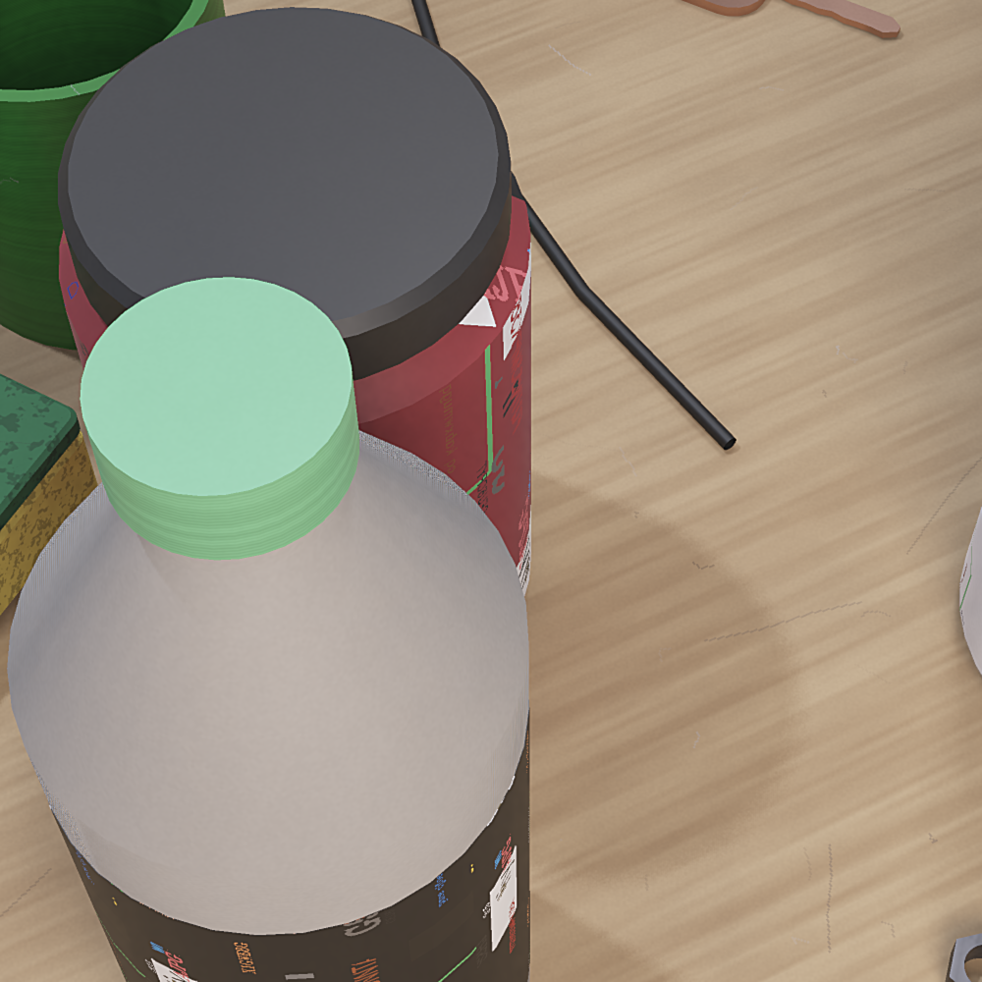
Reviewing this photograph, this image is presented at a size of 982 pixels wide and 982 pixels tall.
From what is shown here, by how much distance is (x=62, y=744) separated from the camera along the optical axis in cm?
26.8

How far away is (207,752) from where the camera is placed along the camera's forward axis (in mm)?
256

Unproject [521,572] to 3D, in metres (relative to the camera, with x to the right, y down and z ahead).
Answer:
(0.006, 0.016, 0.417)

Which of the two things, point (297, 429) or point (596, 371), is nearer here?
point (297, 429)

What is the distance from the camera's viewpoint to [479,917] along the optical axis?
30.9 centimetres

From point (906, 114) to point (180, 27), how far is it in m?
0.18

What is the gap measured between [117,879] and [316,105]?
0.13m

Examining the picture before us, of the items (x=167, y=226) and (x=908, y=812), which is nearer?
(x=167, y=226)

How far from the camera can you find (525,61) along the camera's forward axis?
20.44 inches

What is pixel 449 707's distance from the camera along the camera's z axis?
0.27m

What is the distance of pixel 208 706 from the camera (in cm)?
25.4

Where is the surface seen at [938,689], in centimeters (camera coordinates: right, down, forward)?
(8.8, 3.9, 42.2)

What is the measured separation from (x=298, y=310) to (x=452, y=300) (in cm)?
8.8

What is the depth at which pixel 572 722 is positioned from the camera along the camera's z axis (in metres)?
0.42

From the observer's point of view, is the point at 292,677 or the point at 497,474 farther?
the point at 497,474

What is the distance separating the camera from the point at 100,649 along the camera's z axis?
0.26 meters

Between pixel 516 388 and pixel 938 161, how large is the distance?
17.9 centimetres

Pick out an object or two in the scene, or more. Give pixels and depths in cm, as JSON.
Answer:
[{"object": "bottle", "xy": [276, 669], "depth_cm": 25.1}]
